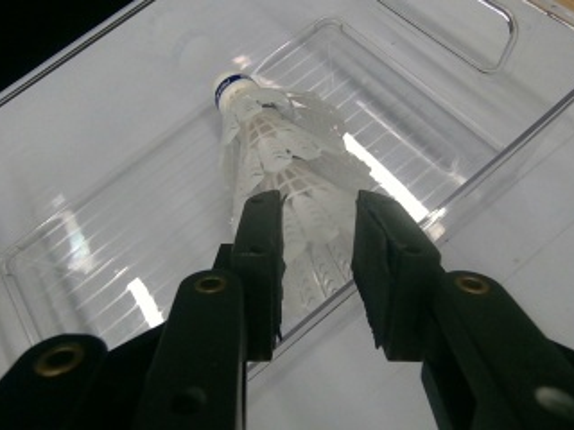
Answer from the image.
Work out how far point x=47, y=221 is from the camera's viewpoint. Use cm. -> 23.1
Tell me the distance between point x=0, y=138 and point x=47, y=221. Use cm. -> 8.3
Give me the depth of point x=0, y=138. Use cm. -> 26.4
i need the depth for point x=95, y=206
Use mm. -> 228
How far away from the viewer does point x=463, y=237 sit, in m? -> 0.187
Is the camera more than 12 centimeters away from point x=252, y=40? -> Yes
